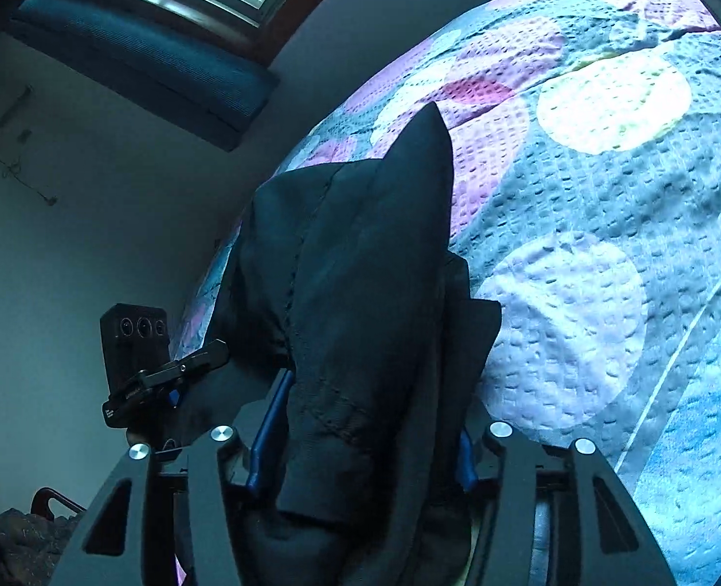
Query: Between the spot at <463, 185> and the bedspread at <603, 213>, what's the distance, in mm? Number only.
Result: 96
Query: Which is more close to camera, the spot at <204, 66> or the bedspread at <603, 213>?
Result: bedspread at <603, 213>
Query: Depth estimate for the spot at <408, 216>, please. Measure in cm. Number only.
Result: 9.3
